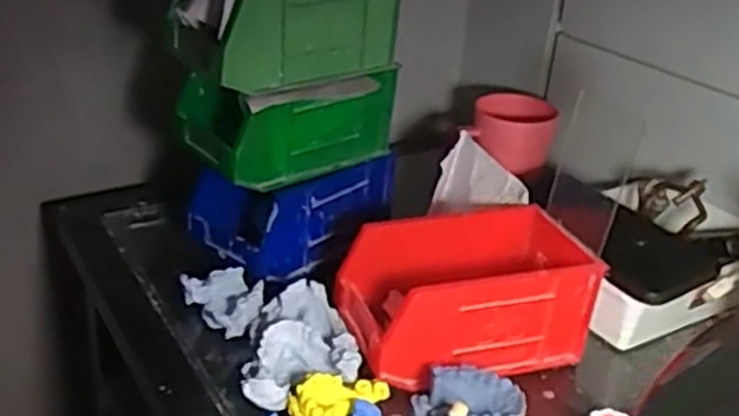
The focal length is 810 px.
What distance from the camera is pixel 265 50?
0.587 metres

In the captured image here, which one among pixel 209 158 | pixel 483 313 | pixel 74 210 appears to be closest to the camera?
pixel 483 313

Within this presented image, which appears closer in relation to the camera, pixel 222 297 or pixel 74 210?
pixel 222 297

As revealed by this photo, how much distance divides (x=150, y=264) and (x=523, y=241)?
31.5cm

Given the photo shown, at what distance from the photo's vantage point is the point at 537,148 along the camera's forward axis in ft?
2.654

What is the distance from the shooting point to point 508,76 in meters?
0.983

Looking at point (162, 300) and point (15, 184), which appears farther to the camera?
point (15, 184)

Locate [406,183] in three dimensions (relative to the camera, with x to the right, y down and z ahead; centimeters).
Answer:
(4.1, -2.8, 92.2)

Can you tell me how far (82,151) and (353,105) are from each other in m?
0.315

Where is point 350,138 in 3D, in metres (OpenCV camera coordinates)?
(-0.016, -0.059, 0.689)

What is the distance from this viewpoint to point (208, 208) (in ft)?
2.226

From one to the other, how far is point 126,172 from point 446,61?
0.396m

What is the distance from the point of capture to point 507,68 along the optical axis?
38.56 inches

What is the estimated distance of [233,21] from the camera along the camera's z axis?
0.560 m

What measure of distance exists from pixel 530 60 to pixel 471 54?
0.070m

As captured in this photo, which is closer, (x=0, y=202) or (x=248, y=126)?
(x=248, y=126)

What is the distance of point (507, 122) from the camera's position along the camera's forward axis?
0.797m

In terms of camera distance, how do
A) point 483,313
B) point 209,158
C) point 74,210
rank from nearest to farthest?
point 483,313, point 209,158, point 74,210

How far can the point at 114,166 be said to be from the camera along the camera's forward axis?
2.761ft

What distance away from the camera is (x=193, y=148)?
64.2 cm

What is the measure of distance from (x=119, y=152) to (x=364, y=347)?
15.52 inches

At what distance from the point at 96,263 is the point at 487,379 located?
36.7 cm

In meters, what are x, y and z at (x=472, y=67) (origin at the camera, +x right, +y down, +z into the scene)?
(0.121, -0.168, 0.980)
